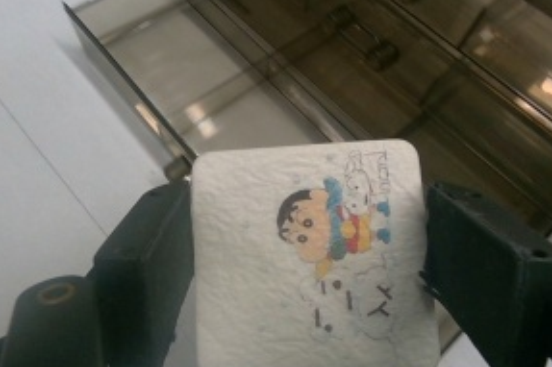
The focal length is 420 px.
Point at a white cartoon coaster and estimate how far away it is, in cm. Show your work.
Pixel: (316, 310)
Edge pixels: (196, 271), (423, 256)
Size in the image = √((423 − 196)² + (271 − 256)²) = 227 px
Actual size ≈ 4.7 cm
Depth = focal length × actual size / size in the image = 420 × 4.7 / 227 = 8.7 cm
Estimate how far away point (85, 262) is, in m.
0.175
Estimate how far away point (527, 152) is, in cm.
15.5
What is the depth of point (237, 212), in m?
0.088
